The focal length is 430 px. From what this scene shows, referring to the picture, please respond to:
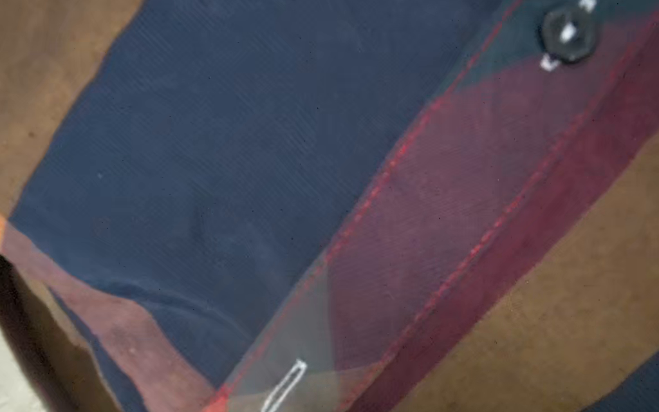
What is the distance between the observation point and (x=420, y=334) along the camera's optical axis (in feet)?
0.334

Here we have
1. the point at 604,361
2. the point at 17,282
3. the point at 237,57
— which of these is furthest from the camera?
the point at 17,282

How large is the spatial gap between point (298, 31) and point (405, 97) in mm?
31

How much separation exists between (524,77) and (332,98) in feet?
0.151

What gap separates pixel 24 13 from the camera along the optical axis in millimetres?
135

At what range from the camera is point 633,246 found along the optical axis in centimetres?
9.3

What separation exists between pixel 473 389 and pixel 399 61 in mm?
77

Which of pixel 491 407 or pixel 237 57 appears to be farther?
pixel 237 57

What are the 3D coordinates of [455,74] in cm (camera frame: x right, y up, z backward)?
(3.0, 2.9, -10.4)

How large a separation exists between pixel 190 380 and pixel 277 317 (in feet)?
0.105

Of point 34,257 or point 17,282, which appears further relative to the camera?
point 17,282

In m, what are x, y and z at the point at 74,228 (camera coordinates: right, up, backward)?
(-0.068, -0.007, -0.129)

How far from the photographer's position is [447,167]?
0.103 m

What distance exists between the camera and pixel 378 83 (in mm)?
109

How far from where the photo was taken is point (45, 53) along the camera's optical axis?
134mm

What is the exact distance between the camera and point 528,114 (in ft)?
0.326

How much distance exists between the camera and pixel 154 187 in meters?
0.123

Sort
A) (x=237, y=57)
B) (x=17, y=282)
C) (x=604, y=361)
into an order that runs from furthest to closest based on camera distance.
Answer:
(x=17, y=282) > (x=237, y=57) > (x=604, y=361)

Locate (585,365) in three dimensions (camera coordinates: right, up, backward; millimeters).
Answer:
(61, -36, -93)

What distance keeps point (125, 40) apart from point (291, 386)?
94 millimetres

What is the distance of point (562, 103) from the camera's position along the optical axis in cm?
9.8

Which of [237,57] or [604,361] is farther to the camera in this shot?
[237,57]
